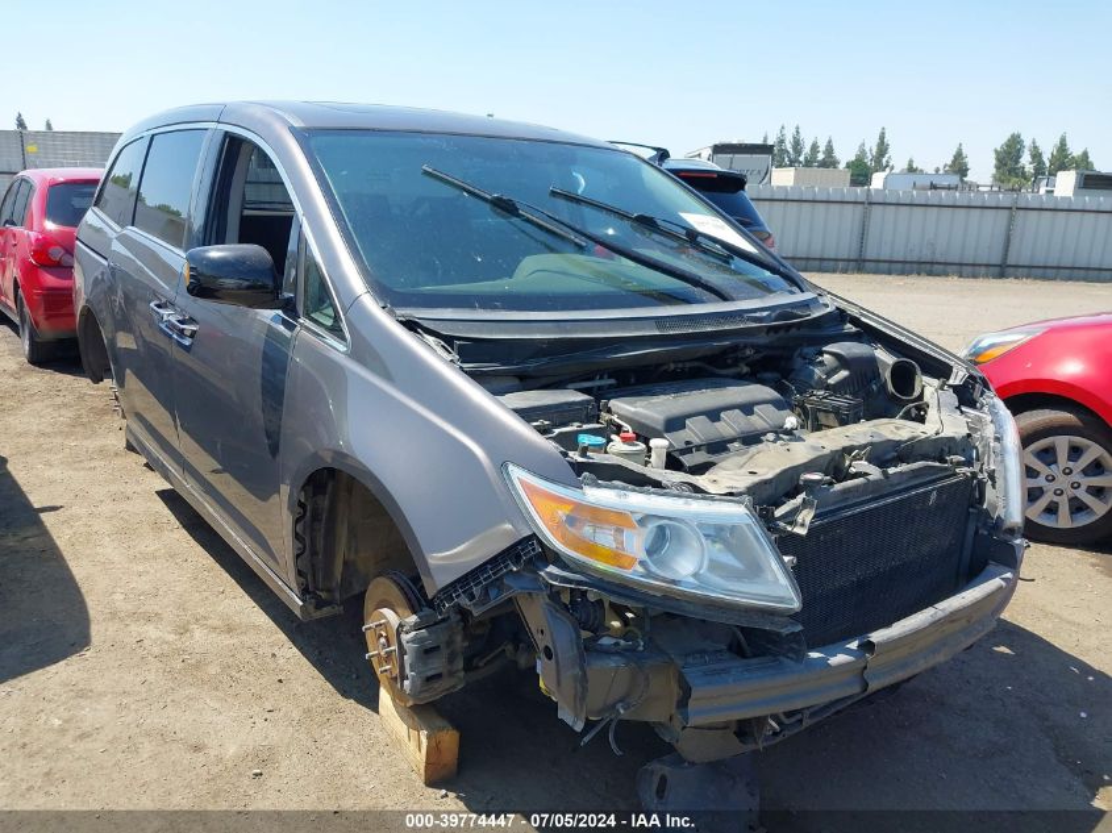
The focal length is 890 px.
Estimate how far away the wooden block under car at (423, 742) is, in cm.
274.2
